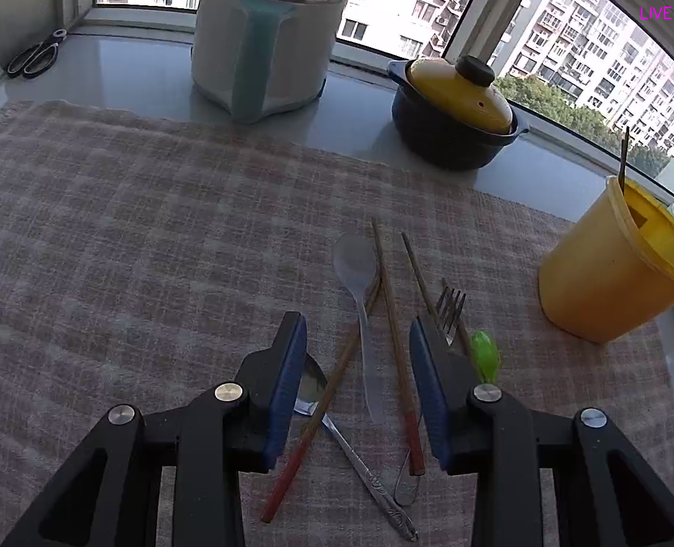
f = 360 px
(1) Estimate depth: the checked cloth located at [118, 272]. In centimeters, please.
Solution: About 23.9 centimetres.
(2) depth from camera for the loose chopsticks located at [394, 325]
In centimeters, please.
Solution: About 27.9 centimetres.
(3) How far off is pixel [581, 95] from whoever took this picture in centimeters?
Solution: About 51.6 centimetres.
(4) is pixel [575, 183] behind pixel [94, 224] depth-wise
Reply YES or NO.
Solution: YES.
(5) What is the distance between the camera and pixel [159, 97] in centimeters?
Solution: About 35.3 centimetres.
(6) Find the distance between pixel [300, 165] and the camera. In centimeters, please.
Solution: About 34.7 centimetres.
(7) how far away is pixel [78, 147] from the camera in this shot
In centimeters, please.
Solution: About 28.2 centimetres.
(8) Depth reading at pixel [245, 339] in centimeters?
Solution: About 24.4 centimetres.
